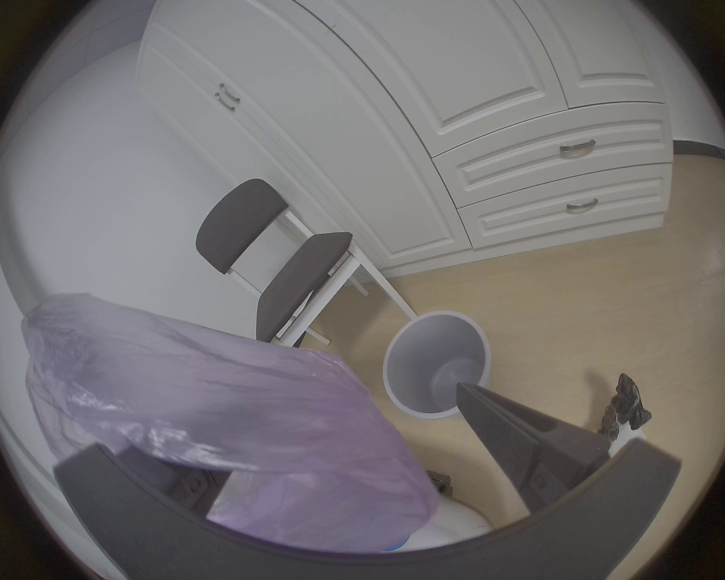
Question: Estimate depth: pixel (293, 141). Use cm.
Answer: About 53.5 centimetres.

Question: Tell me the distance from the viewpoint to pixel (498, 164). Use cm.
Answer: About 40.3 centimetres.

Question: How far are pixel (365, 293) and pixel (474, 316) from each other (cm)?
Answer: About 57.5 centimetres.

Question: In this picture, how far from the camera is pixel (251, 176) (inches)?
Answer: About 27.7 inches.

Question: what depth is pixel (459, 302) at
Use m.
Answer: About 0.670 metres.

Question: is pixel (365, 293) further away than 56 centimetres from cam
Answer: Yes.

